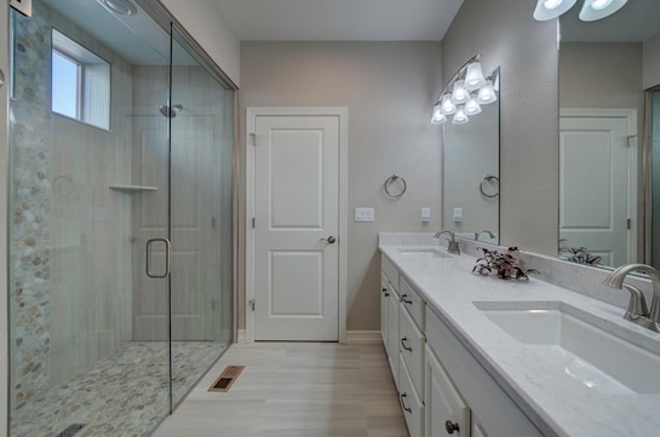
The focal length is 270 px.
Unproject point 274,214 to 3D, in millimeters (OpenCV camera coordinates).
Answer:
(-500, -40, 2569)

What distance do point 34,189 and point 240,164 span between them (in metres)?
1.39

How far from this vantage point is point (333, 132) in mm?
2480

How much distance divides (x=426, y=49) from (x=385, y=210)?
1.53 m

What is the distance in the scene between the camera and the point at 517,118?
4.55 ft

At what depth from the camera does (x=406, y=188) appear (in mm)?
2461

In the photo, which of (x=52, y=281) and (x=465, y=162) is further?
(x=465, y=162)

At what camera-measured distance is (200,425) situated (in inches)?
65.2

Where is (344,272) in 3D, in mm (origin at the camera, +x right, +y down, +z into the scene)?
(148, 495, 2527)

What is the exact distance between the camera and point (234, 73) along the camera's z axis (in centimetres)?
246

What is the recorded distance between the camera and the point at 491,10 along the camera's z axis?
1584mm

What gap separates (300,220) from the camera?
2554 millimetres

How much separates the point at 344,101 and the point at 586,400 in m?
2.47

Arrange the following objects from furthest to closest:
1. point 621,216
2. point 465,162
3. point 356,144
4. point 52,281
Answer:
point 356,144 → point 465,162 → point 52,281 → point 621,216

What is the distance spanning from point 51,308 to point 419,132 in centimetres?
278

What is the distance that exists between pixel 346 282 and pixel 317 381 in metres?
0.83

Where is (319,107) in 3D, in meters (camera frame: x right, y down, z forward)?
(-0.09, -1.03, 2.48)

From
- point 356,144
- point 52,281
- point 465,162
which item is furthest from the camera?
point 356,144

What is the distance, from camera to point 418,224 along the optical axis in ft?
8.12

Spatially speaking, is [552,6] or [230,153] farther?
[230,153]

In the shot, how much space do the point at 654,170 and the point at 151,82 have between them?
2.66 metres

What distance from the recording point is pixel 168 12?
1.58 meters
